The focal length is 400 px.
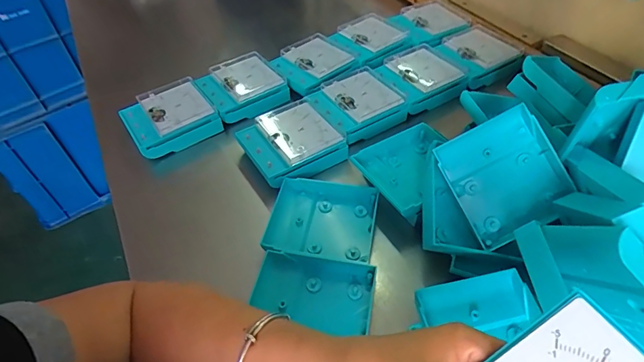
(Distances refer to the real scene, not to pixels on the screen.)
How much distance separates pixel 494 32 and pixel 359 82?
262 mm

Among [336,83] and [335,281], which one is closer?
[335,281]

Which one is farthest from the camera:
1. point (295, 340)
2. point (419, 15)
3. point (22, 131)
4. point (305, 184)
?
point (22, 131)

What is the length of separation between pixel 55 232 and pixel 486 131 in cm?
158.8

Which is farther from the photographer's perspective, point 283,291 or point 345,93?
point 345,93

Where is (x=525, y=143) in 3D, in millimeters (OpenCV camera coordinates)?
(205, -38, 400)

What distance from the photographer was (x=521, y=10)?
2.271 feet

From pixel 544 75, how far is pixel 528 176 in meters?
0.17

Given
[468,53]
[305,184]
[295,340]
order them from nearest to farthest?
[295,340], [305,184], [468,53]

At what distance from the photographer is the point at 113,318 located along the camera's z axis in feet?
0.98

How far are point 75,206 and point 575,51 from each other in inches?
60.01

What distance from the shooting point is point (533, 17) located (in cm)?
67.3

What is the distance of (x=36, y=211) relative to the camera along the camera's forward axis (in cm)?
139.2

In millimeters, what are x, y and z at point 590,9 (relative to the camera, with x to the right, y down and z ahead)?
(380, -244, 565)

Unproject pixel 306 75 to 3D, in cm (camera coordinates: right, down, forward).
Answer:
(-2.3, -16.0, 60.6)

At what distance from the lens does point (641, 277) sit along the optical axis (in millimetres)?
262

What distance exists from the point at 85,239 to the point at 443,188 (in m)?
1.50

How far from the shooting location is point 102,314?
0.30 m

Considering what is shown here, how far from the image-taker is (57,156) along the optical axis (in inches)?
51.09

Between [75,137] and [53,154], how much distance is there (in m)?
0.09

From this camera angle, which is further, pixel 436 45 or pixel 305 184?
pixel 436 45

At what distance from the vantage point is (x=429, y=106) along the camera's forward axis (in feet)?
1.93

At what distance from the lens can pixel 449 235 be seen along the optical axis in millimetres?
404
